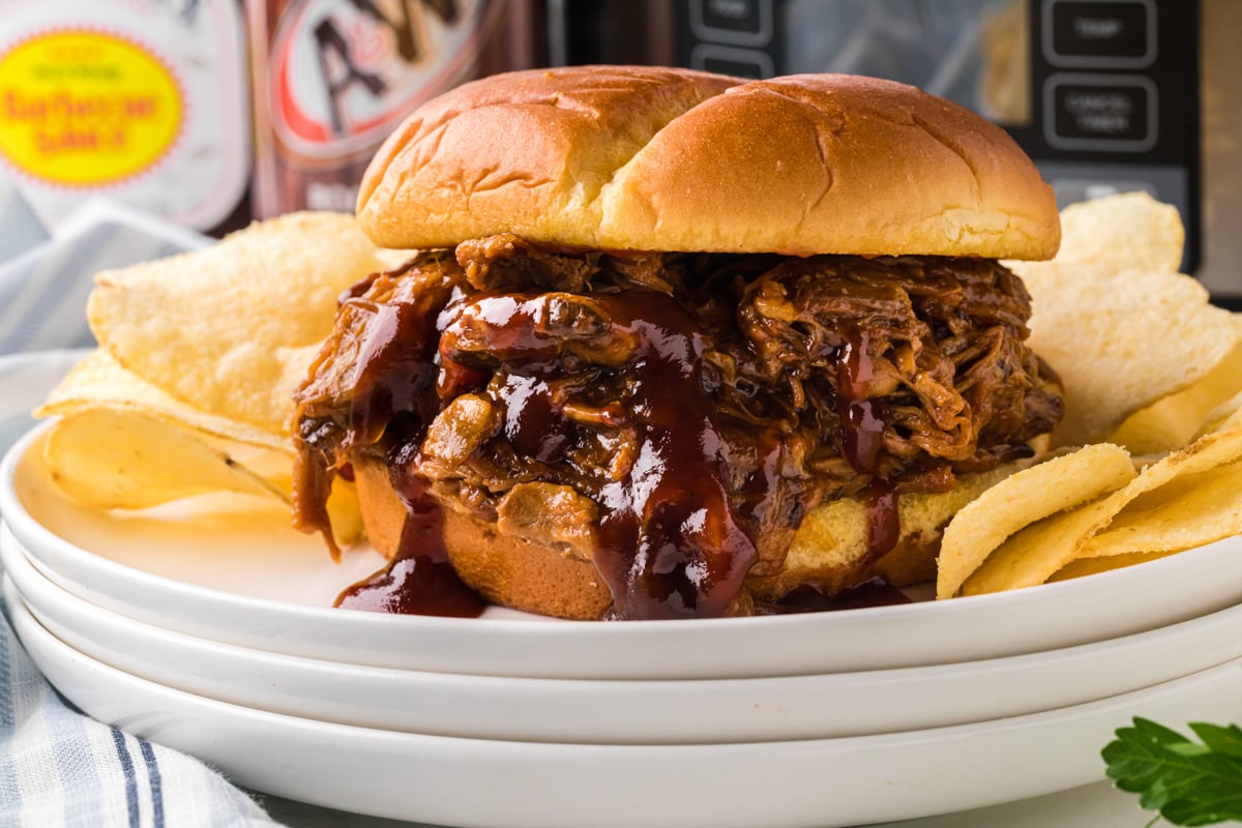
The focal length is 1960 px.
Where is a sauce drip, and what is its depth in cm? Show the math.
Location: (667, 422)
Endpoints: (542, 296), (729, 611)
Apparent size = sqrt((729 - 542)^2 + (611 - 296)^2) = 366 px
Real size: about 5.3 cm
Distance from the camera = focal length * real size / apparent size = 1960 * 5.3 / 366 = 28.4 cm
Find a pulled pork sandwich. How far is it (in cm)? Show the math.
Location: (679, 341)
Endpoints: (300, 415), (1052, 254)
Apparent size = sqrt((1052 - 300)^2 + (415 - 254)^2) = 769 px
Real size: about 11.7 cm
Distance from the camera = focal length * real size / apparent size = 1960 * 11.7 / 769 = 29.8 cm
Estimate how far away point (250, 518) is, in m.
0.36
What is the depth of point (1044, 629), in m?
0.26
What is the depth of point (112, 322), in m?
0.36
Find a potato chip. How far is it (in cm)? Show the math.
Location: (234, 315)
Endpoints: (117, 359), (378, 260)
Apparent size = sqrt((378 - 117)^2 + (359 - 260)^2) = 279 px
Real size: about 5.3 cm
Distance from the camera = focal length * real size / apparent size = 1960 * 5.3 / 279 = 37.2 cm
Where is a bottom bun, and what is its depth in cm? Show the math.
Location: (588, 590)
Endpoints: (379, 550), (1025, 461)
Apparent size = sqrt((1025 - 379)^2 + (550 - 461)^2) = 652 px
Real size: about 10.2 cm
Distance from the camera = focal length * real size / apparent size = 1960 * 10.2 / 652 = 30.7 cm
